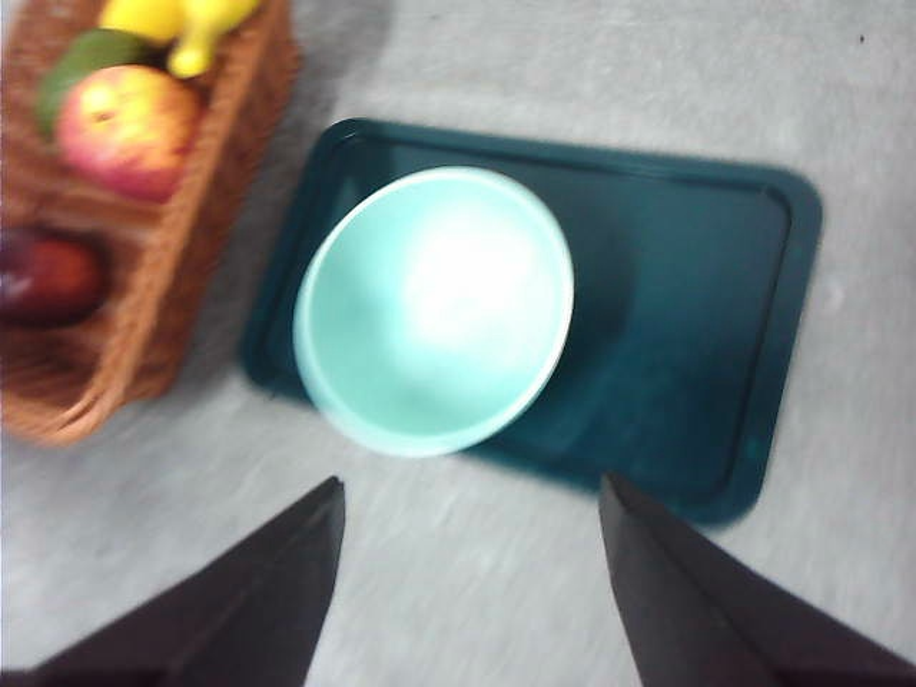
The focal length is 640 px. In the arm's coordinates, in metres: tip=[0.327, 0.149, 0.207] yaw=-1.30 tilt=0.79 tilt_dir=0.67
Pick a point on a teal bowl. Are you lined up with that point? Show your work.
Teal bowl: pixel (434, 307)
Spot straight below the gripper: (615, 539)
Gap right in the picture ≈ -0.081 m
Gap up in the picture ≈ 0.112 m
Picture right, in the arm's axes = (cos(yaw), sin(yaw)) = (cos(-1.30), sin(-1.30)) = (0.267, -0.964)
Picture up, in the arm's axes = (-sin(yaw), cos(yaw)) = (0.964, 0.267)
Move = gap right × picture right + gap up × picture up = -0.081 × (0.267, -0.964) + 0.112 × (0.964, 0.267) = (0.086, 0.108) m
Target = tip + move = (0.327, 0.149) + (0.086, 0.108) = (0.413, 0.257) m
Length of the move = √(0.086² + 0.108²) = 0.138 m
Lined up (within 0.02 m)? 0.138 ≥ 0.02, so no
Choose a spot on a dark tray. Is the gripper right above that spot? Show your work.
Dark tray: pixel (692, 249)
Spot straight below the gripper: (615, 539)
Gap right in the picture ≈ 0.044 m
Gap up in the picture ≈ 0.127 m
Picture right, in the arm's axes = (cos(yaw), sin(yaw)) = (cos(-1.30), sin(-1.30)) = (0.267, -0.964)
Picture up, in the arm's axes = (-sin(yaw), cos(yaw)) = (0.964, 0.267)
Move = gap right × picture right + gap up × picture up = 0.044 × (0.267, -0.964) + 0.127 × (0.964, 0.267) = (0.134, -0.009) m
Target = tip + move = (0.327, 0.149) + (0.134, -0.009) = (0.461, 0.140) m
Length of the move = √(0.134² + (-0.009)²) = 0.134 m
Lined up (within 0.02 m)? 0.134 ≥ 0.02, so no
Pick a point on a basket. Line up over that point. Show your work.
Basket: pixel (72, 375)
Spot straight below the gripper: (615, 539)
Gap right in the picture ≈ -0.295 m
Gap up in the picture ≈ 0.089 m
Picture right, in the arm's axes = (cos(yaw), sin(yaw)) = (cos(-1.30), sin(-1.30)) = (0.267, -0.964)
Picture up, in the arm's axes = (-sin(yaw), cos(yaw)) = (0.964, 0.267)
Move = gap right × picture right + gap up × picture up = -0.295 × (0.267, -0.964) + 0.089 × (0.964, 0.267) = (0.007, 0.308) m
Target = tip + move = (0.327, 0.149) + (0.007, 0.308) = (0.334, 0.457) m
Length of the move = √(0.007² + 0.308²) = 0.308 m
Lined up before moving (within 0.02 m)? 0.308 ≥ 0.02, so no
